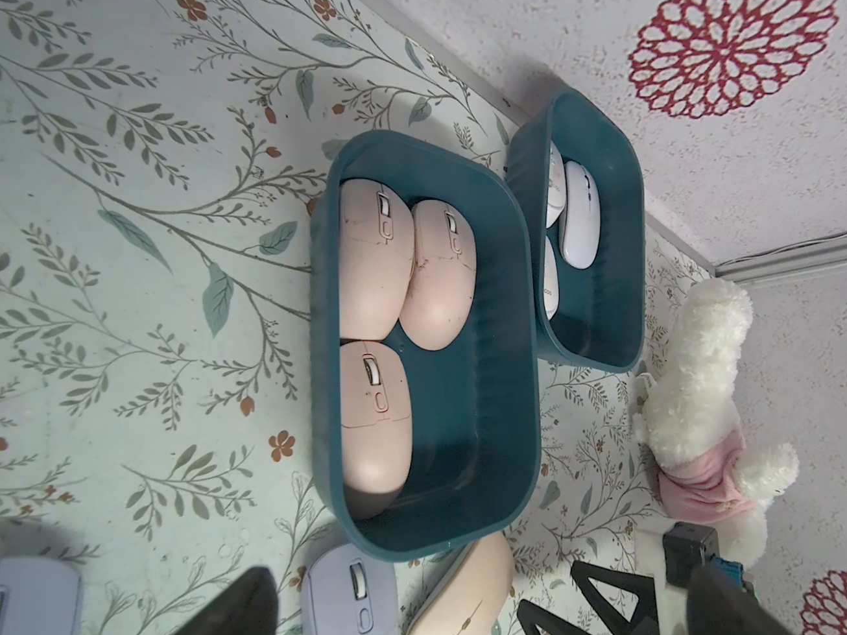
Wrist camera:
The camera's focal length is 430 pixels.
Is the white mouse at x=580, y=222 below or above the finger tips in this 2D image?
Above.
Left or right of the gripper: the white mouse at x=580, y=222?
right
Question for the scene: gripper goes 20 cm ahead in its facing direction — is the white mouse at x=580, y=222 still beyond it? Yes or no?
Yes.
